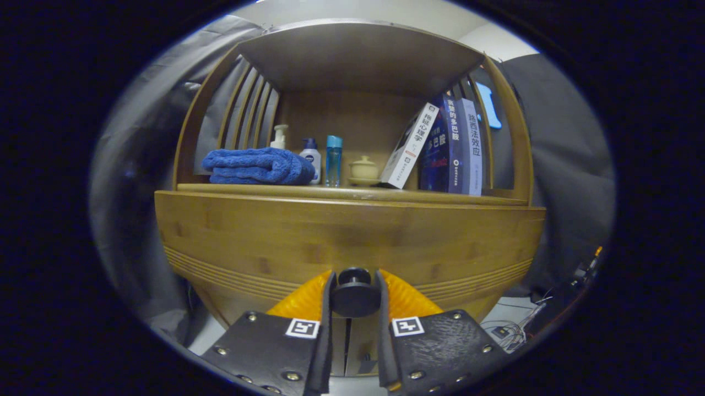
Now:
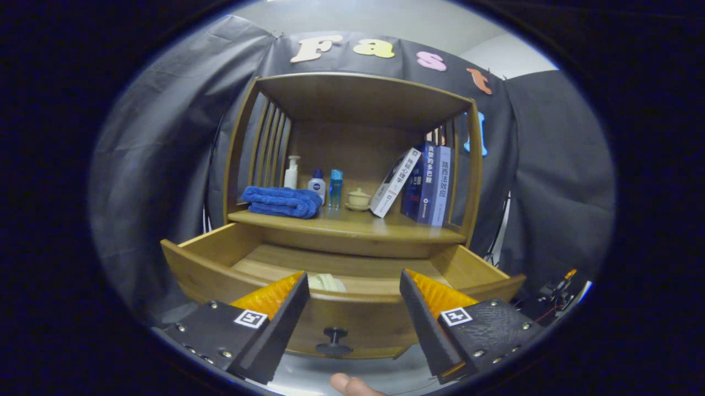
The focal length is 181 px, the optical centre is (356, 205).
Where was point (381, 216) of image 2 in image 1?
[398, 187]
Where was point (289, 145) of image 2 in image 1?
[277, 119]
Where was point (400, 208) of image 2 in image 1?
[417, 184]
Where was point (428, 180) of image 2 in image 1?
[455, 137]
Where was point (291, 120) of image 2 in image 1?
[279, 92]
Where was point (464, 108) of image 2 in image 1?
[478, 60]
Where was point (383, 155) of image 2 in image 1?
[391, 123]
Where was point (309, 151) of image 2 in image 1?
[301, 125]
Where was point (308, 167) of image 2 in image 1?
[299, 139]
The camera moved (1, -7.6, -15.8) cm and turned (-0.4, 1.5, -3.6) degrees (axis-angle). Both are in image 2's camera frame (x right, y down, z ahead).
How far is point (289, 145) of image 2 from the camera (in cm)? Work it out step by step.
Same point in image 1: (277, 119)
Lens distortion: too large to triangulate
Depth by eye ≈ 64.7 cm
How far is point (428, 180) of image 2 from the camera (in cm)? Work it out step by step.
Same point in image 1: (455, 137)
Lens distortion: too large to triangulate
Depth by eye ≈ 49.2 cm
